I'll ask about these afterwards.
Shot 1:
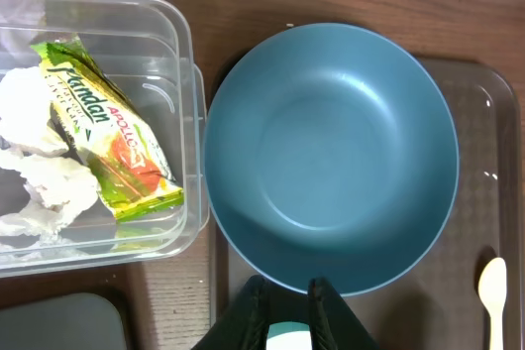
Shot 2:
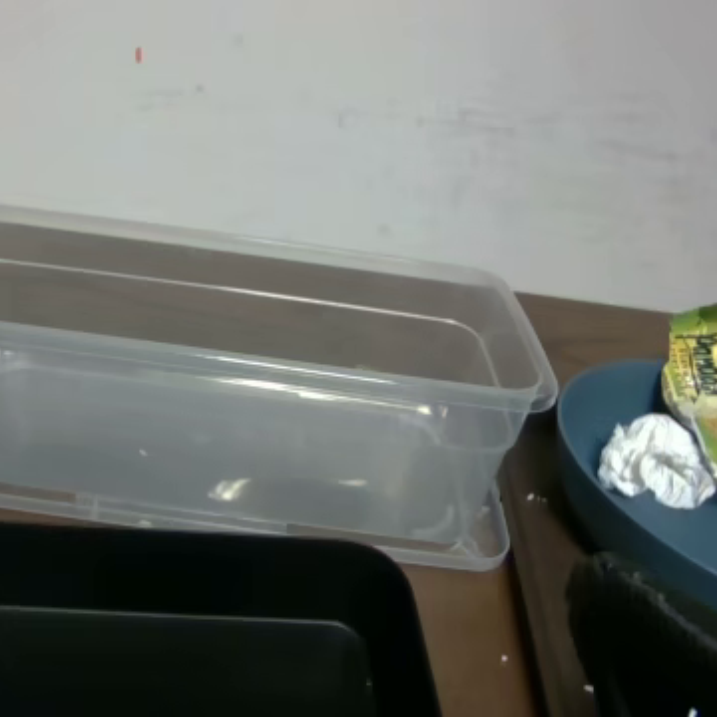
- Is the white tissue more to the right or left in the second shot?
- right
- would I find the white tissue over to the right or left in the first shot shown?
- left
